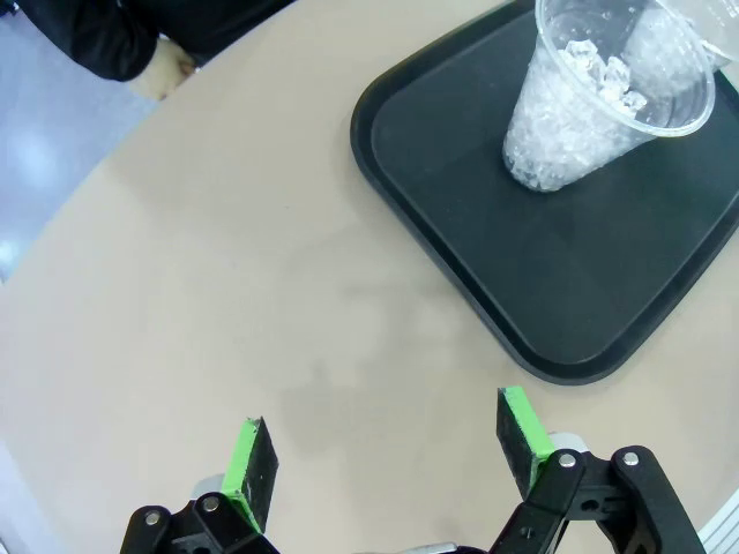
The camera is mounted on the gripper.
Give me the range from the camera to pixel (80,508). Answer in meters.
0.294

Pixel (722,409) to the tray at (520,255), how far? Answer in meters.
0.229

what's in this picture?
a robot gripper with green-edged fingers is over a beige table, near a black tray holding clear plastic cups with ice-like chunks in them.

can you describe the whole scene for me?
a black tray with rounded corners sits on a light-coloured table, with clear plastic cups of icy-looking pieces at its far end. two black gripper fingers with bright green edges reach in from the bottom. at the top left, part of a person in dark clothing can be seen beside the table.

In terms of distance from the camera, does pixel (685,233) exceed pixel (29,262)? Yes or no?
no

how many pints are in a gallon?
8 pints

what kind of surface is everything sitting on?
it's a smooth beige tabletop with a curved edge.

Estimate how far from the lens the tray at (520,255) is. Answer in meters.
0.276

